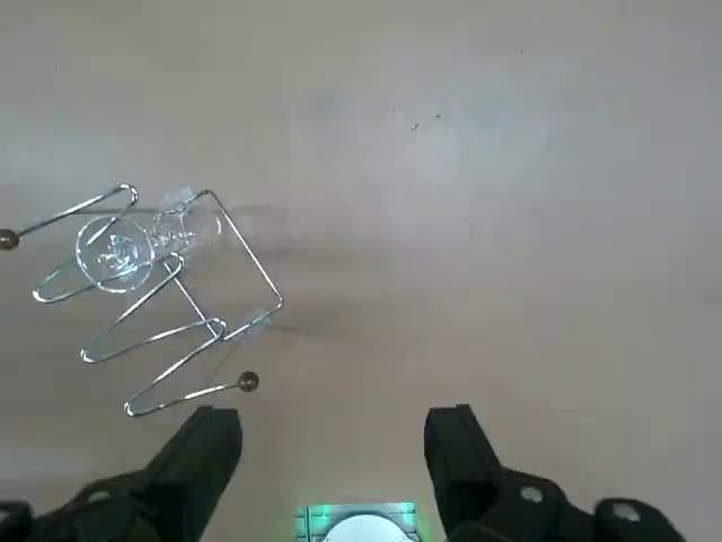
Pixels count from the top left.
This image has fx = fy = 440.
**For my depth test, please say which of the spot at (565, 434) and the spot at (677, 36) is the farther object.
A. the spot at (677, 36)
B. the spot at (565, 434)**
B.

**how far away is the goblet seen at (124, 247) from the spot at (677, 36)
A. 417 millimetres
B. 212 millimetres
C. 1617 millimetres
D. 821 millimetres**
D.

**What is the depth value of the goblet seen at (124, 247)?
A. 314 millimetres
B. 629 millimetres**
B.

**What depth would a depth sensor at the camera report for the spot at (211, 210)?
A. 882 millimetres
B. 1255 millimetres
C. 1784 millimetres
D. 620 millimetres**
D.

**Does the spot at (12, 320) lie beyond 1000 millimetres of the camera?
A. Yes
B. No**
B.

